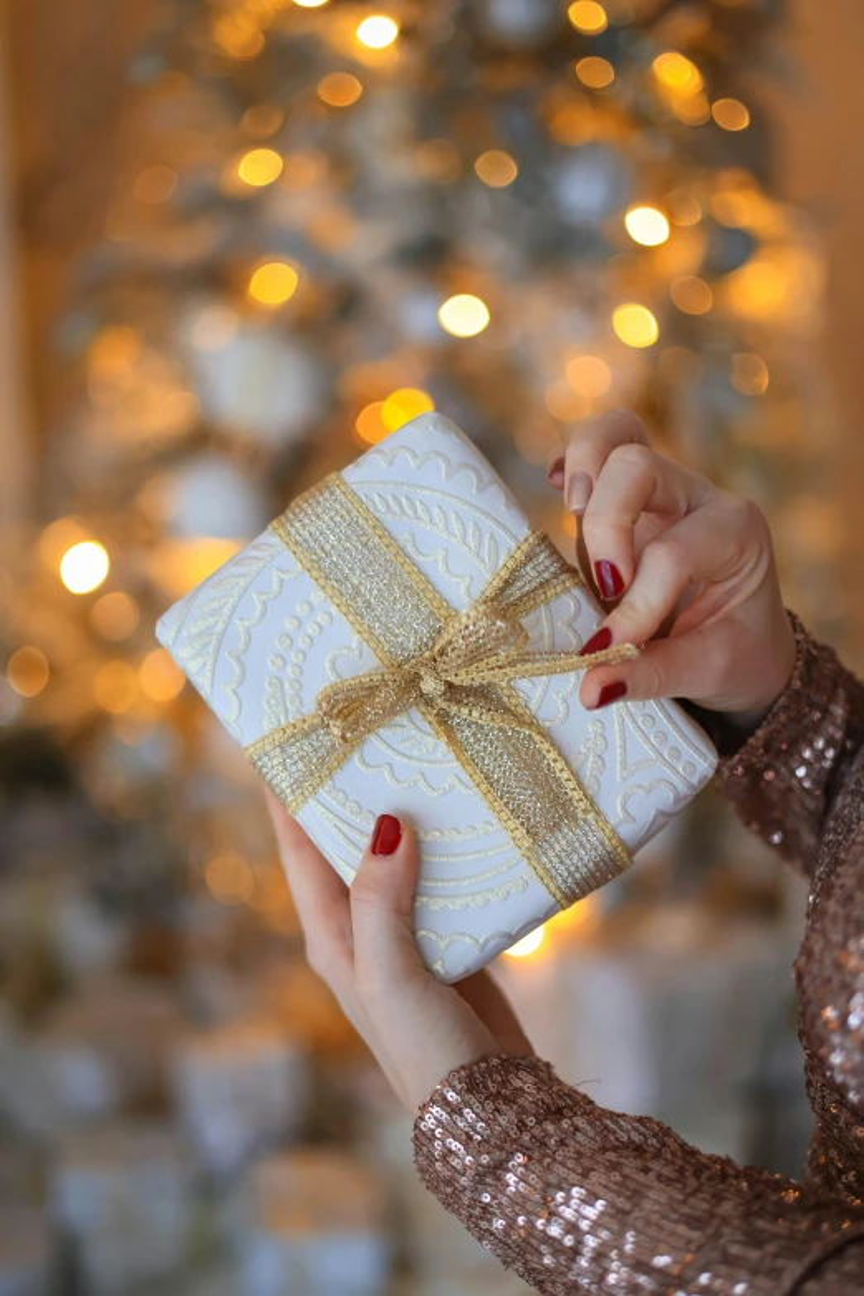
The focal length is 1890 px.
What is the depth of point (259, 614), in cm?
66.6
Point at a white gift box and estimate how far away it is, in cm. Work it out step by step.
Position in the image: (406, 757)
Opposite edges: (272, 533), (560, 906)
Size in the image = sqrt((560 - 272)**2 + (906 - 533)**2) = 471 px
Physical size ~ 16.5 cm
Depth = focal length * physical size / size in the image = 1890 * 16.5 / 471 = 66.2 cm
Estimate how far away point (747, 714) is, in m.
0.70
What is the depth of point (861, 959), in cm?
54.0
